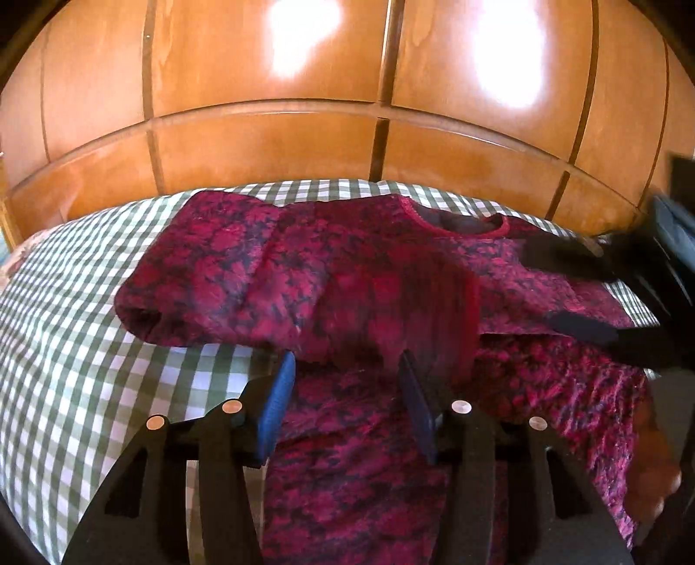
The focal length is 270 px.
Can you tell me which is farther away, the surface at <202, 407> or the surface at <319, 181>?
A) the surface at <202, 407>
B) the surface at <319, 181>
B

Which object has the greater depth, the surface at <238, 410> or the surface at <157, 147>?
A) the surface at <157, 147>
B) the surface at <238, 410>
A

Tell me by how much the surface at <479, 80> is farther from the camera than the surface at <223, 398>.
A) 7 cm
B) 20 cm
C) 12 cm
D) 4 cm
C

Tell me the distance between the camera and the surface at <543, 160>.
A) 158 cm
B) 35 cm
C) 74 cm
B

